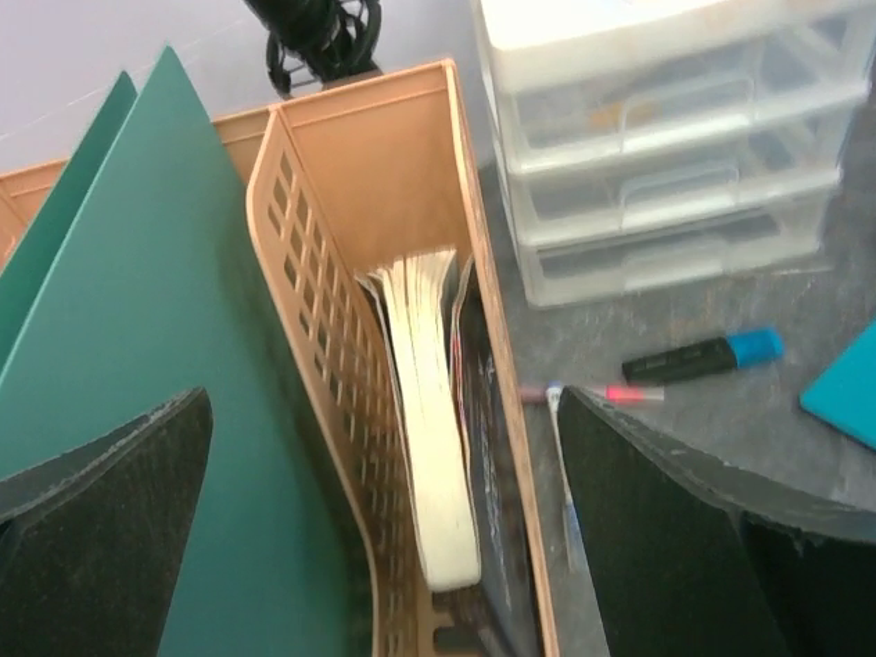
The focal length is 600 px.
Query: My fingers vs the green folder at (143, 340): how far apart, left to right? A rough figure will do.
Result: Looks like 3 inches left.
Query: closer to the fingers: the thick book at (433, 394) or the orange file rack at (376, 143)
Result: The answer is the thick book.
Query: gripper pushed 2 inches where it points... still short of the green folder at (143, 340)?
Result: No.
